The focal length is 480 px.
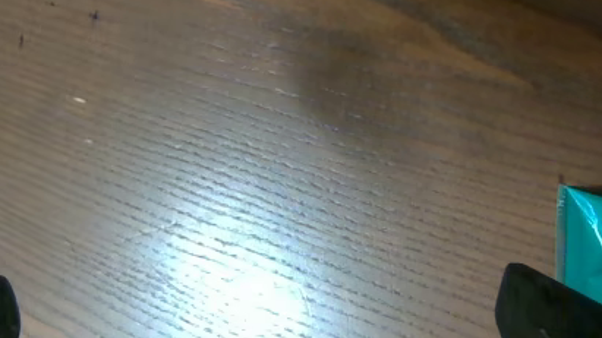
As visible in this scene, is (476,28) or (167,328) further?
(167,328)

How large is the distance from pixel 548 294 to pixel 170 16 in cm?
15.2

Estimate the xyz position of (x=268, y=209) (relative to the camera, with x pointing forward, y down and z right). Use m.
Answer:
(0.184, 0.016, -0.013)

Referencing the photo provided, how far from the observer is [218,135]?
18.2cm

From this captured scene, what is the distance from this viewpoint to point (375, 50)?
0.167 m

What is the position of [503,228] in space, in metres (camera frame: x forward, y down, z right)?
(0.171, 0.020, 0.068)

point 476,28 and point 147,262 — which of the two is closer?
point 476,28

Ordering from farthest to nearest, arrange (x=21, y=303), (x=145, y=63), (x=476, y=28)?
(x=21, y=303), (x=145, y=63), (x=476, y=28)

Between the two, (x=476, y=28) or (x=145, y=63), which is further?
(x=145, y=63)

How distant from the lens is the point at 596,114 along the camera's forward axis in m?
0.160

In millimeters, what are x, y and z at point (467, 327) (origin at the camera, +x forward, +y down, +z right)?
(179, 56, 58)

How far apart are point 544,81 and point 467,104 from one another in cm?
2.4

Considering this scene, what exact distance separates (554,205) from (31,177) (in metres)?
0.206

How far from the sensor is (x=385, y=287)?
0.596ft

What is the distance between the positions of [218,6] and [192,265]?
104 mm

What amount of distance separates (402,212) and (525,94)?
56 mm

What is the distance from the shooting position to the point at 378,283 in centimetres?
18.2

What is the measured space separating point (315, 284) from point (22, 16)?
6.50 inches

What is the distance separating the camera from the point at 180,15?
0.176 m

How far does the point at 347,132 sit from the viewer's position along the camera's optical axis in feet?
0.570

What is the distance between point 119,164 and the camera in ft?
0.629

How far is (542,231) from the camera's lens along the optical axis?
169 millimetres

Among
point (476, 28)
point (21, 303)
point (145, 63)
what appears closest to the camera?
point (476, 28)
